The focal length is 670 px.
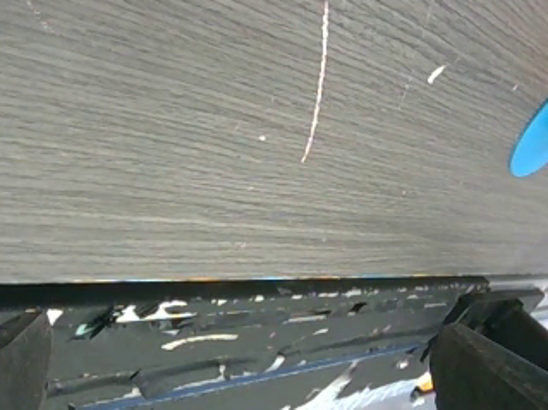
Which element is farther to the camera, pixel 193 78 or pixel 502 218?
pixel 502 218

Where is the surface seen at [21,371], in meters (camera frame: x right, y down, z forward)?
(-0.049, 0.032, 0.127)

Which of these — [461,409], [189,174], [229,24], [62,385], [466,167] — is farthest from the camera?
[466,167]

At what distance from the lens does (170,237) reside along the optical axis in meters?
0.245

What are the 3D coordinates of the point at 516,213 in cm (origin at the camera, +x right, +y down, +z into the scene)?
(17.1, 0.6, 48.1)

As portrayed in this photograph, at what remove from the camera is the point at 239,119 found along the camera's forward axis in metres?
0.229

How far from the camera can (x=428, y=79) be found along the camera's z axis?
0.290 m

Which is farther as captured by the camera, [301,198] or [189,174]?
[301,198]

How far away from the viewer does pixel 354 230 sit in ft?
1.108

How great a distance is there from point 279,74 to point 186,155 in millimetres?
41

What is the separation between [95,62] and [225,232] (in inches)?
4.12

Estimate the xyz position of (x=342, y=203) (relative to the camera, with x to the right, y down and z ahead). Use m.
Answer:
(0.031, -0.001, 0.312)

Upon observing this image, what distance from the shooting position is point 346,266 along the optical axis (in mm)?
358

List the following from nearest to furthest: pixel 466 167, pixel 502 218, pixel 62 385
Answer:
pixel 62 385, pixel 466 167, pixel 502 218

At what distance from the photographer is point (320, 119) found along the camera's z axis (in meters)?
0.259

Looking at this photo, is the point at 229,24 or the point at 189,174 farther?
the point at 189,174

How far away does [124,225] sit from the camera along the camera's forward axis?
22.4 cm

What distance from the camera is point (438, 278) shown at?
1.556 ft

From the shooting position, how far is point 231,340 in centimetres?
32.7

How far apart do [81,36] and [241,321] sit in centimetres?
18.3

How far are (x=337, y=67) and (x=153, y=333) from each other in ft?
0.425

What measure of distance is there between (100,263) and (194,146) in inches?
2.04

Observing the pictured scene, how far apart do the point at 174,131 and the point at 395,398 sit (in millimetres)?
445
